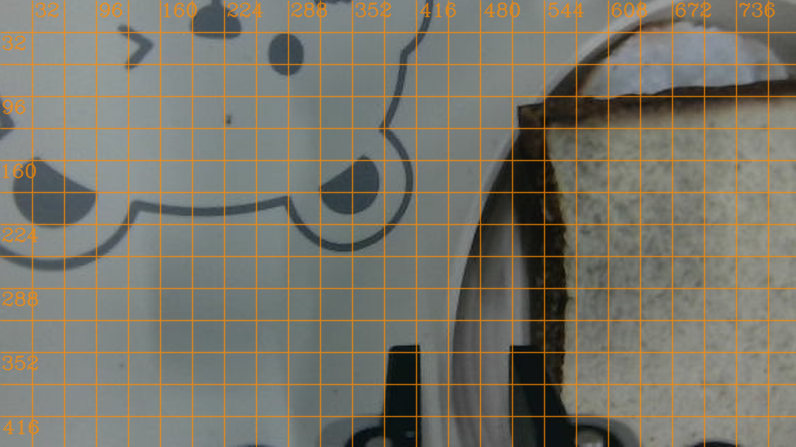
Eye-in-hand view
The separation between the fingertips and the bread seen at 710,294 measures 7.6cm.
